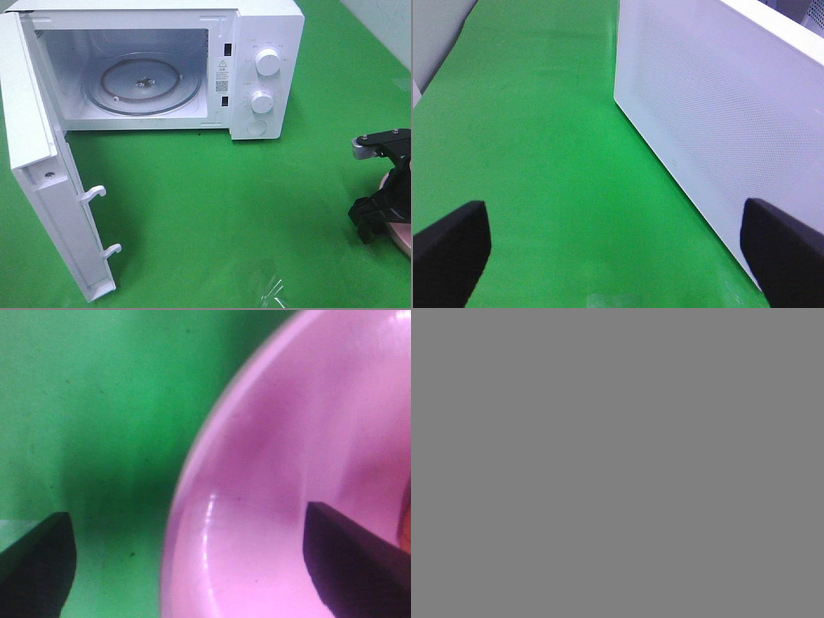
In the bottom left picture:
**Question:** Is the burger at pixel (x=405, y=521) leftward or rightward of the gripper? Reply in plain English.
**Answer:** To line up with the burger at pixel (x=405, y=521), the gripper must shift right.

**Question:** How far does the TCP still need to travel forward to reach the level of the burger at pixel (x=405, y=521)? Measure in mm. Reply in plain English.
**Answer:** The approach-axis offset between the TCP and the burger at pixel (x=405, y=521) is 16 millimetres.

